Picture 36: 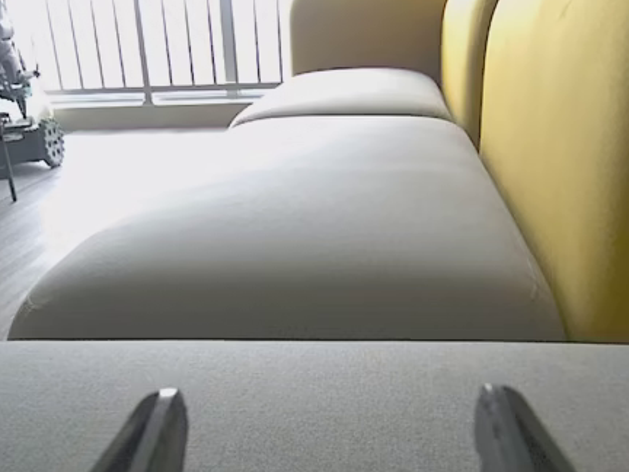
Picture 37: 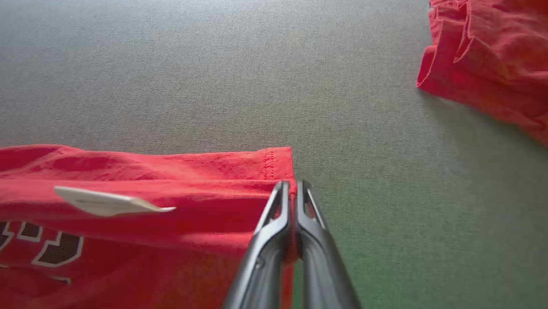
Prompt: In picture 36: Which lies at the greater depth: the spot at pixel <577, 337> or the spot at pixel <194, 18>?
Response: the spot at pixel <194, 18>

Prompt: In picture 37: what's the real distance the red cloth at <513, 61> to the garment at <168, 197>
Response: approximately 0.24 metres

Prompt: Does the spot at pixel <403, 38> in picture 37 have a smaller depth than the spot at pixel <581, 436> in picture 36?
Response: yes

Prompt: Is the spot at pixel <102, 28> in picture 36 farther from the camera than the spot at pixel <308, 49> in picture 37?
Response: yes

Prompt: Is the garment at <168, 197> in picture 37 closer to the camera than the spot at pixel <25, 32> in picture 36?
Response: yes

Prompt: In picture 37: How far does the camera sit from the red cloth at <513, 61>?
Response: approximately 0.16 metres

